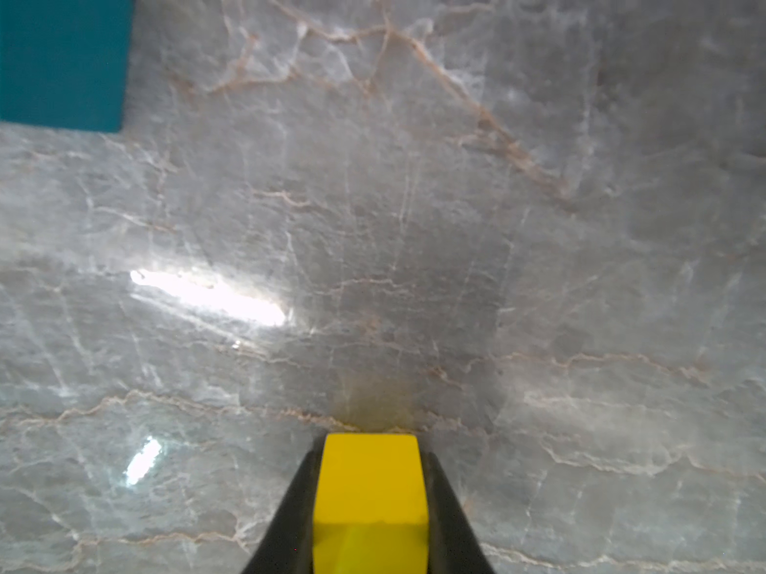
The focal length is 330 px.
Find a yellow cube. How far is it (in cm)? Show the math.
Pixel: (371, 505)
Edges: (314, 510), (427, 510)
Size in pixels = 427 - 314 = 113 px
Physical size ≈ 2.5 cm
Depth = focal length · physical size / size in pixels = 330 · 2.5 / 113 = 7.3 cm
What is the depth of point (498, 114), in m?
0.07
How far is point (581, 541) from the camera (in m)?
0.10
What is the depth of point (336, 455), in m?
0.08
